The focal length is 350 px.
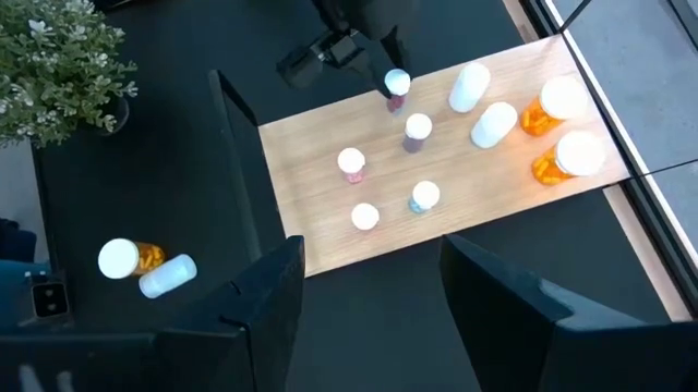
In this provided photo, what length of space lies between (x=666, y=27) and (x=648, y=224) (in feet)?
4.521

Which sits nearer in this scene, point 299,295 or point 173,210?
point 299,295

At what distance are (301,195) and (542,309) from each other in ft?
1.235

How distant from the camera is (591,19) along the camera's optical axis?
4.443ft

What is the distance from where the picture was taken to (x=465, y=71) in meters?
0.378

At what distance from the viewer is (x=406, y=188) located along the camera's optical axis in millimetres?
419

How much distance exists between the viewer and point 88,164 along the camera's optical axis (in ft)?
1.668

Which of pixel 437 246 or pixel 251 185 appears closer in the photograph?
pixel 251 185

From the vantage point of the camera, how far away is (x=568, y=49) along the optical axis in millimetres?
465

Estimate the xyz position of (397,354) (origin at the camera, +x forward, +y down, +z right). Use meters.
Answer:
(0.423, 0.193, 0.060)

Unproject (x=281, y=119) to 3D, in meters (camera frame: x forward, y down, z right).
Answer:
(0.497, -0.105, -0.092)

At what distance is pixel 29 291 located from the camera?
1.391 ft

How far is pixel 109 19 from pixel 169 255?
400 mm

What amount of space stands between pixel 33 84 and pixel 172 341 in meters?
0.443

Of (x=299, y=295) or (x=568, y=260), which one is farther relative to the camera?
(x=568, y=260)

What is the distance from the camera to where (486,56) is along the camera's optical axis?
44.5 centimetres

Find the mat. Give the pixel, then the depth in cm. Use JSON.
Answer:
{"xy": [360, 316], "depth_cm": 43.5}

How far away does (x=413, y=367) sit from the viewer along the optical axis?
1.373 feet
